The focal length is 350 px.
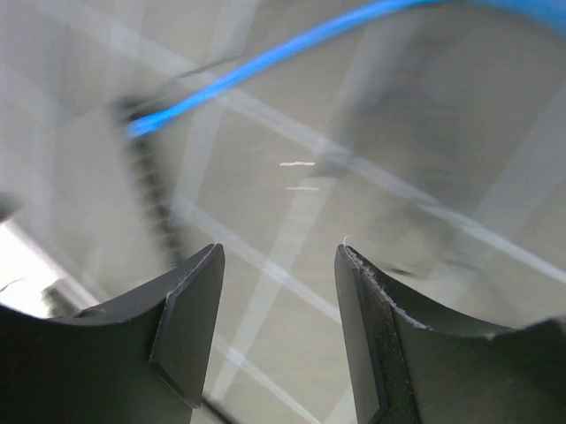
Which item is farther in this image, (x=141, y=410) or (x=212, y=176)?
(x=212, y=176)

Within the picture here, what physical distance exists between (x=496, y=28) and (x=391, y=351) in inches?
6.91

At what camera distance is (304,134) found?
9.33 inches

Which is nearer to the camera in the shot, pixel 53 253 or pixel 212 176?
pixel 212 176

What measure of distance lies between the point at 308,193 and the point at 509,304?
0.141 metres

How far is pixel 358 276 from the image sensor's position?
0.358 ft

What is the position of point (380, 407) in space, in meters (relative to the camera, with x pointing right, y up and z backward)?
(0.022, -0.045, -0.079)

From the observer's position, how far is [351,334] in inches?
4.46

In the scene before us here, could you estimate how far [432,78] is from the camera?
19.1cm

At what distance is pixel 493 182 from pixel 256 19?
0.181 metres

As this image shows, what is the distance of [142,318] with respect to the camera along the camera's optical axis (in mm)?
73

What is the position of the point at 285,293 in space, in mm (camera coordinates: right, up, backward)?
(1, -67, -281)

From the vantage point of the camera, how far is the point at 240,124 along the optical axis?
26.0 cm

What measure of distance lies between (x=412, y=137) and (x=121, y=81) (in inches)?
10.10

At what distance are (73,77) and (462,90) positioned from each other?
348 millimetres

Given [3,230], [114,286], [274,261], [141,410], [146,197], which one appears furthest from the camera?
[3,230]

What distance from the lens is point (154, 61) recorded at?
0.284m

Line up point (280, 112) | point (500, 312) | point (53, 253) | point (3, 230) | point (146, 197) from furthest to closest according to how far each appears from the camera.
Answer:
point (3, 230), point (53, 253), point (146, 197), point (280, 112), point (500, 312)

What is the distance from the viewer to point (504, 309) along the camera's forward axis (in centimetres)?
20.3

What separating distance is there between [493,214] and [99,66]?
34.3 centimetres

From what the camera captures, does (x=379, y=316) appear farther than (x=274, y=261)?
No

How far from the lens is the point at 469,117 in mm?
187

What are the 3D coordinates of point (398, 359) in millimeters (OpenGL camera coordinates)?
(24, -31, -73)
